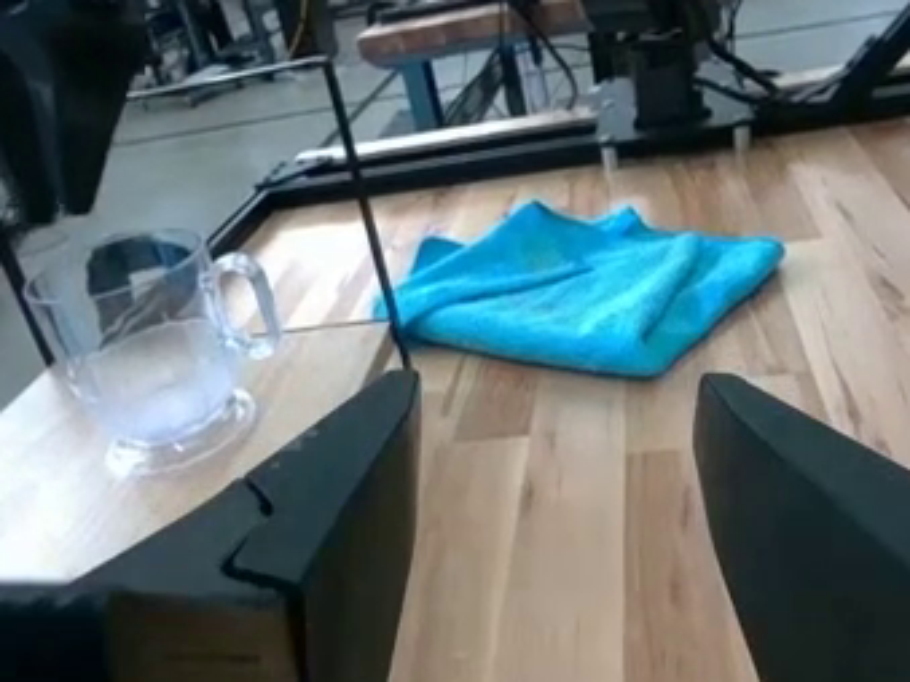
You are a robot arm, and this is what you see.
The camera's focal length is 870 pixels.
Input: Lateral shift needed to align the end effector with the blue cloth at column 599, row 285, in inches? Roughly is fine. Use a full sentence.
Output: The off-center distance of the blue cloth at column 599, row 285 from the gripper centerline is 2 inches right.
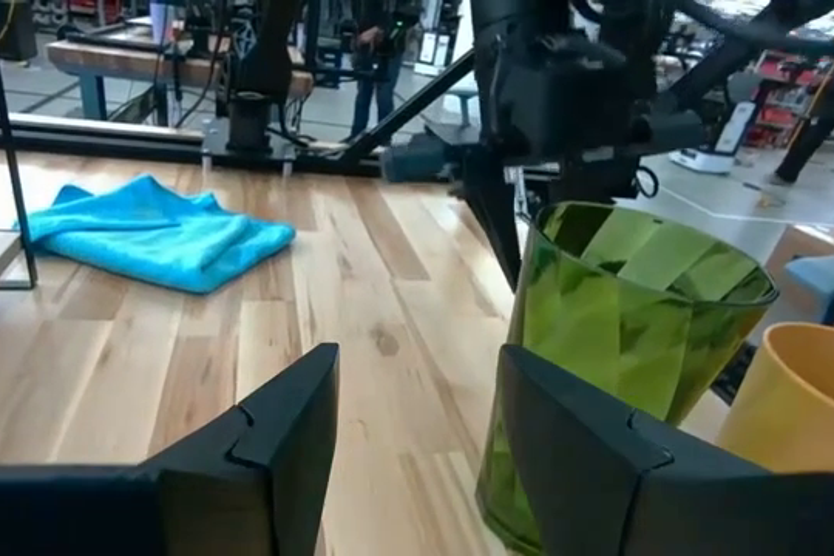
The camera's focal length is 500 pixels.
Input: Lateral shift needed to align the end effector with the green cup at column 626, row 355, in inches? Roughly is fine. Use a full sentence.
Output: The off-center distance of the green cup at column 626, row 355 from the gripper centerline is 3 inches right.
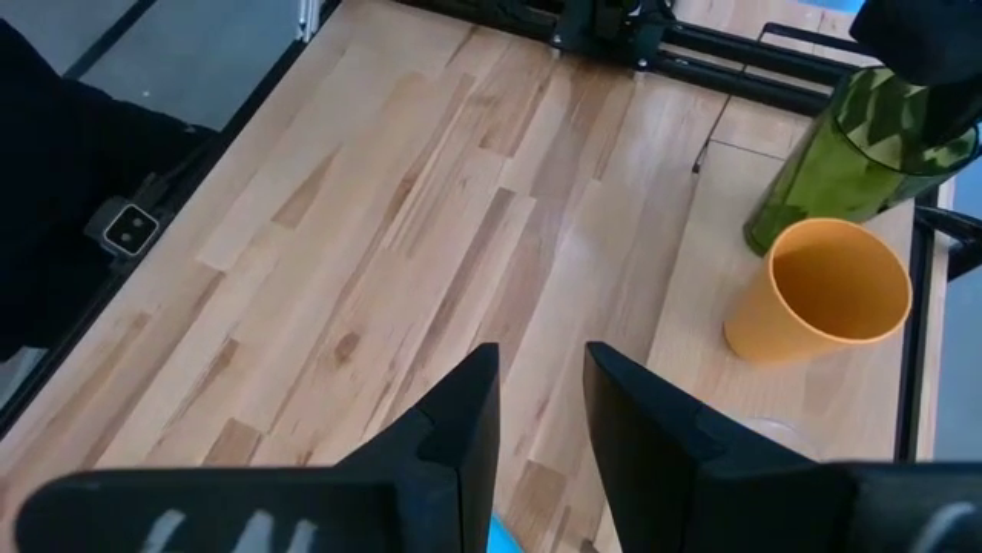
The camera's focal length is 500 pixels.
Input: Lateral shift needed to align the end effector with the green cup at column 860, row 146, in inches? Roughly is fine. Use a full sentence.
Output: The off-center distance of the green cup at column 860, row 146 from the gripper centerline is 9 inches right.
